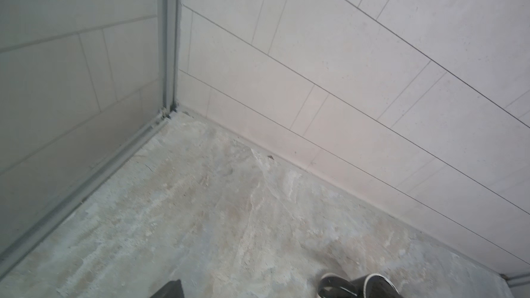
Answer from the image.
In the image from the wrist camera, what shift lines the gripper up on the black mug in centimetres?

Right 11.1 centimetres, then down 21.0 centimetres

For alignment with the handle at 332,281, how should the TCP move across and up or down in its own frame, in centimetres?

Right 9.1 centimetres, then down 19.1 centimetres

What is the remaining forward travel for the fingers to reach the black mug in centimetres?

Approx. 14.1 centimetres

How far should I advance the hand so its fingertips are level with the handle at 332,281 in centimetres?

Approx. 14.8 centimetres

